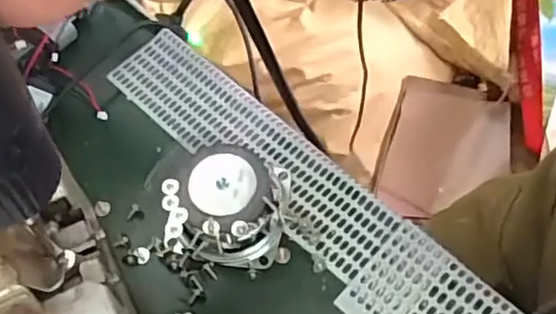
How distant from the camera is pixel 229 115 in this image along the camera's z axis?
329 millimetres

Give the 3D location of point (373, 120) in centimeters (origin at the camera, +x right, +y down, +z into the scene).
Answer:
(15.0, -5.7, 95.2)

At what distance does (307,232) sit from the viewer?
294mm

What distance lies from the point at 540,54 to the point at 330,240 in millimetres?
770

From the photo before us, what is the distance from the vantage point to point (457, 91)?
103.5cm

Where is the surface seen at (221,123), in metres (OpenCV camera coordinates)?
(-0.031, -0.018, 0.327)

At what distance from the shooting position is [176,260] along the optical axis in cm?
28.4

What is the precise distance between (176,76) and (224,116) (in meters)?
0.039

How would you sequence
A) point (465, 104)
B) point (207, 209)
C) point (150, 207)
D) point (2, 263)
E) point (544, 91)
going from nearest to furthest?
point (2, 263)
point (207, 209)
point (150, 207)
point (544, 91)
point (465, 104)

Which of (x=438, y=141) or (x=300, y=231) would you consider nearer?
(x=300, y=231)

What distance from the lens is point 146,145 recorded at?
0.320m

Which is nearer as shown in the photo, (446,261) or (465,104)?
(446,261)

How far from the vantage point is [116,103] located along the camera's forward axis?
329 millimetres

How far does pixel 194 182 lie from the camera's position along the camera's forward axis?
0.278 metres

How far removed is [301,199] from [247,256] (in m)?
0.040

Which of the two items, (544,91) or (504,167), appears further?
(504,167)

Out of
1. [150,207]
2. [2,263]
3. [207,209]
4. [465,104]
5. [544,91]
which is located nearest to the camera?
[2,263]

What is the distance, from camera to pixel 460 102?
1063 millimetres

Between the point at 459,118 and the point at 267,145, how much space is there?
0.835m

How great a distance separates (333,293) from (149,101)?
14.6 centimetres

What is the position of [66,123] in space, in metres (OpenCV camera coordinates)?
(-0.113, -0.018, 0.322)

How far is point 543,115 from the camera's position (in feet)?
3.110
